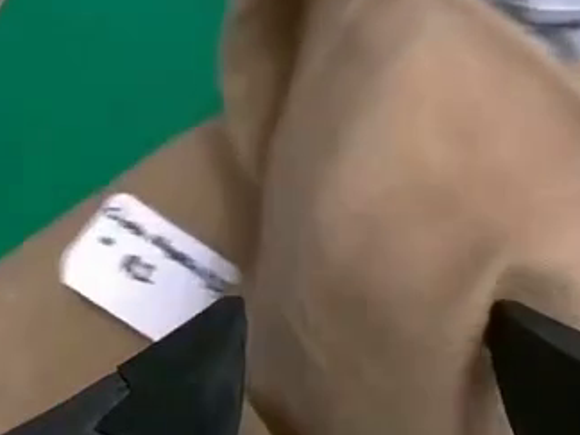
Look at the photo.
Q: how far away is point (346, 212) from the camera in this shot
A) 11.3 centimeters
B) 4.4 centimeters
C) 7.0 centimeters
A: A
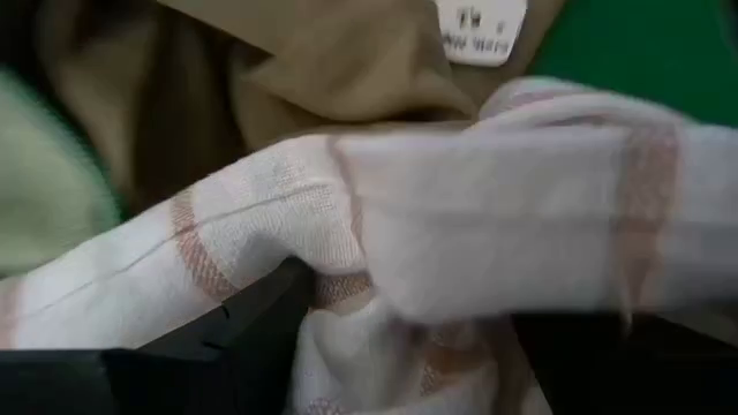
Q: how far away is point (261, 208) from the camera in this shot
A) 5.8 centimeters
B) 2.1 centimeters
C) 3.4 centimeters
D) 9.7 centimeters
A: D
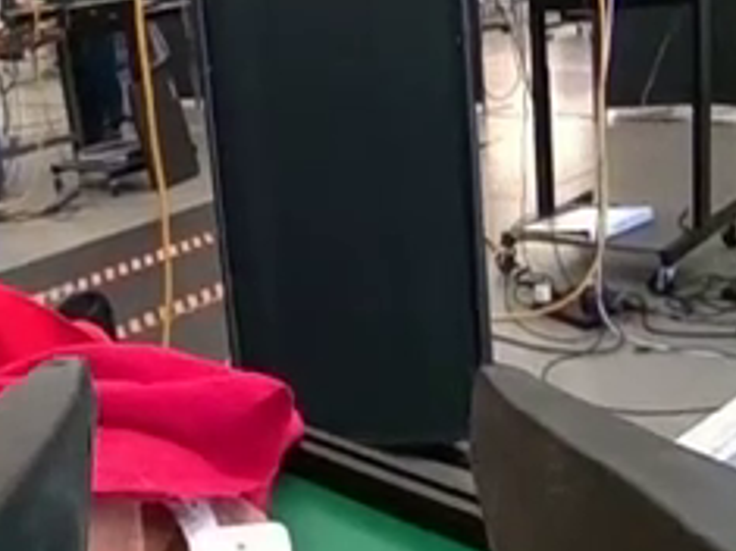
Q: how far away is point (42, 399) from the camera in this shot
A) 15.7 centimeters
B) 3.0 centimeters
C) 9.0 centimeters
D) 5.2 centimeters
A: C
